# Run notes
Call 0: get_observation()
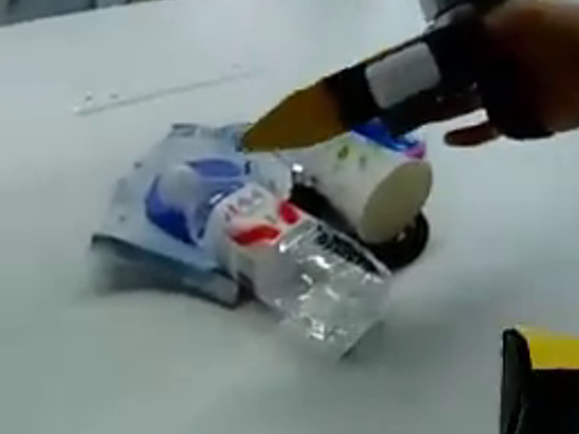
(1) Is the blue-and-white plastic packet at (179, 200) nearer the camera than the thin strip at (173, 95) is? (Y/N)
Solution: Y
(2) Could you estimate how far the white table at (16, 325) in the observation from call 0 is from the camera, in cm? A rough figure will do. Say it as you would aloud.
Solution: twenty-six centimetres
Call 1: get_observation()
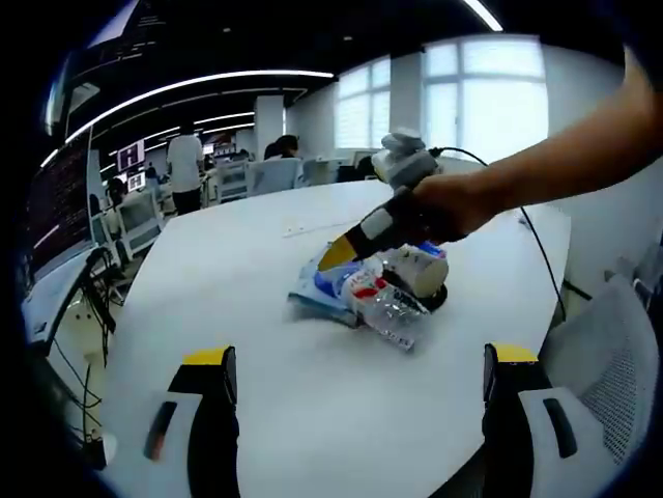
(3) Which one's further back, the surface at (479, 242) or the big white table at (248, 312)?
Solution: the surface at (479, 242)
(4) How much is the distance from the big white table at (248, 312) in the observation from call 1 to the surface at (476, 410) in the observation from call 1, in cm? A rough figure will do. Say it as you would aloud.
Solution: thirty-four centimetres
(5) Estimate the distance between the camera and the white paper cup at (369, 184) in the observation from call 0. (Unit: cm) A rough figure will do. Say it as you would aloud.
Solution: thirty-one centimetres
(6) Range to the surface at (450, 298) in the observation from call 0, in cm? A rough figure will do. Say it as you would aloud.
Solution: thirty-two centimetres
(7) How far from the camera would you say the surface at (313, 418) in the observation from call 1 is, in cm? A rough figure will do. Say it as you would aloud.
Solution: seventeen centimetres
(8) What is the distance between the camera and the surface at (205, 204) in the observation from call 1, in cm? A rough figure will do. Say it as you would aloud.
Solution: two hundred seventy-one centimetres
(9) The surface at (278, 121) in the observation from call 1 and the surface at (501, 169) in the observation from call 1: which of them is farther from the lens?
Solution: the surface at (278, 121) in the observation from call 1
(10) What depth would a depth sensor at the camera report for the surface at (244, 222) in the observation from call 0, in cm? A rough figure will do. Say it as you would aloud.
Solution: twenty-nine centimetres
